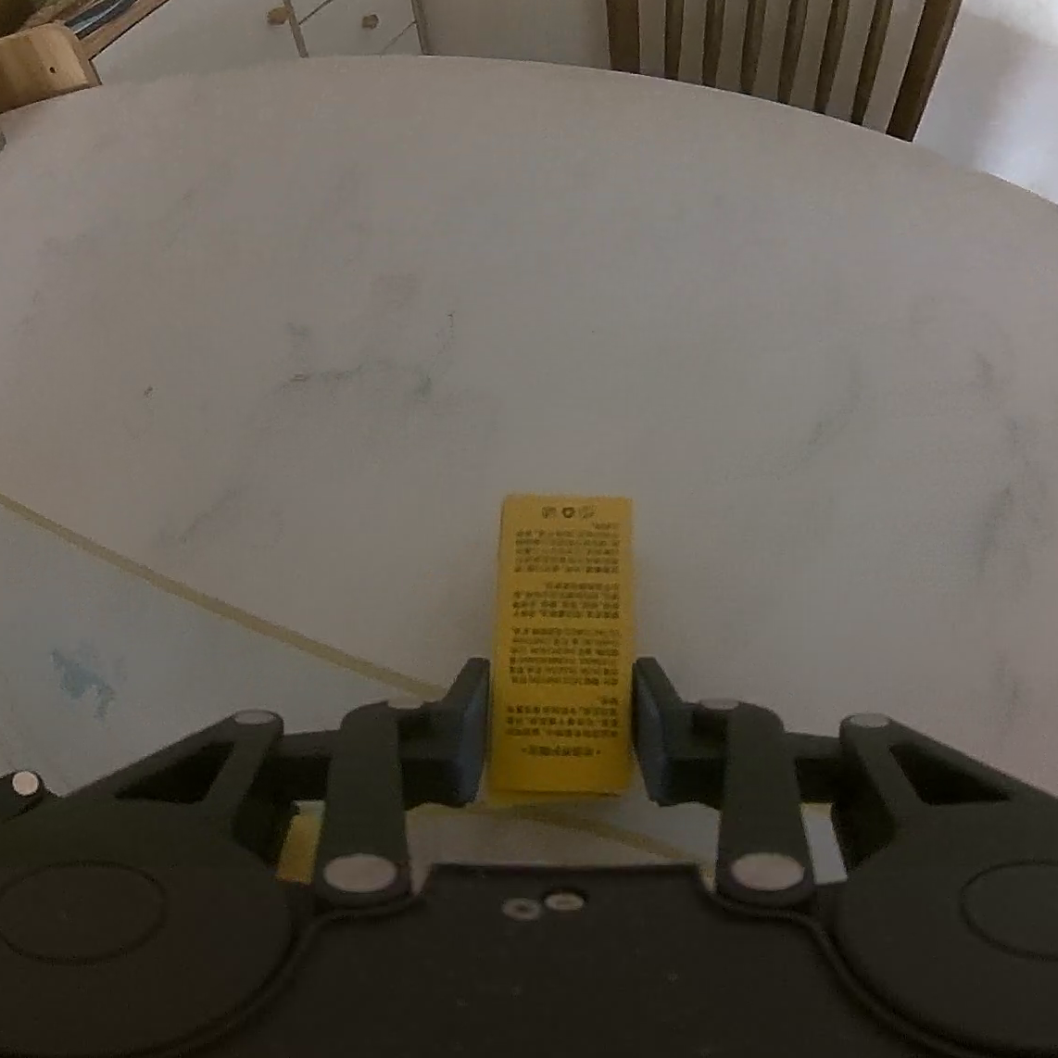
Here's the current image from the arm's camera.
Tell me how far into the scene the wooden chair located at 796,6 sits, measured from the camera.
671mm.
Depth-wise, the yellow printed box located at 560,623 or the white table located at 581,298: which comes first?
The yellow printed box.
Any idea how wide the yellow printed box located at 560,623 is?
29mm.
